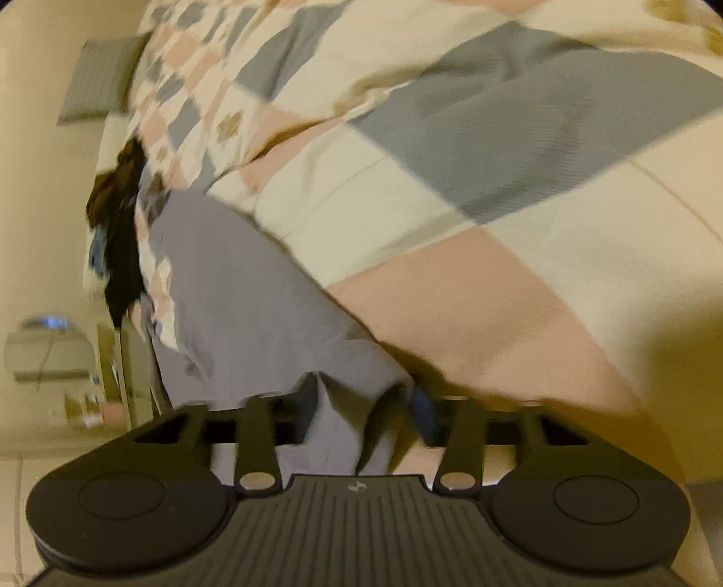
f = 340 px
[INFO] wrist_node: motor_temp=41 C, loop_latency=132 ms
### Which sits further from the lens, pixel (389, 230) or the quilt near (475, 190)?
pixel (389, 230)

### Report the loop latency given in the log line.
132 ms

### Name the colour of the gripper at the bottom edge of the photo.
Black

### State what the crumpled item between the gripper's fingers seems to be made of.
Soft fabric

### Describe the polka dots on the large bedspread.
It has patchwork-style blocks, not polka dots.

